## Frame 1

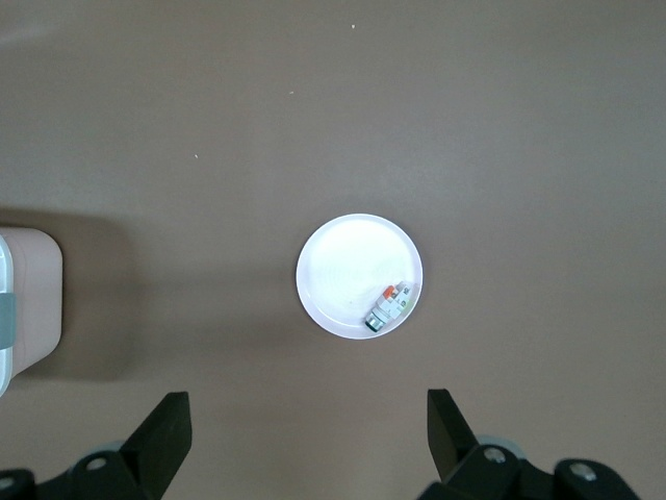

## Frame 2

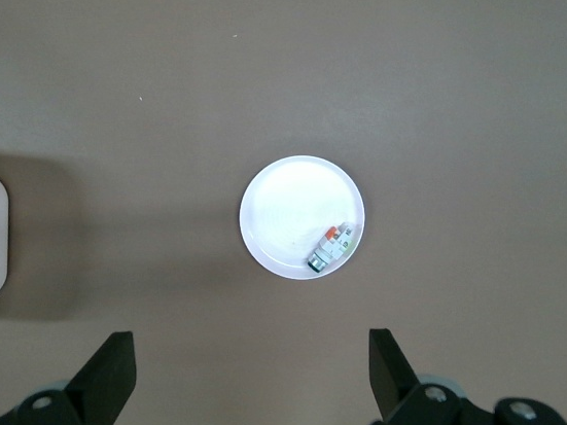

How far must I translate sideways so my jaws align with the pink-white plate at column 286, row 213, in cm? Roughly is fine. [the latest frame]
right: 3 cm

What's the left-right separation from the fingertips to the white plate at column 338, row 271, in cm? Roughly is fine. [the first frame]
right: 2 cm

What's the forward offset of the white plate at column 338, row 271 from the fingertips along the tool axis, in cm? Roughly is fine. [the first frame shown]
~44 cm

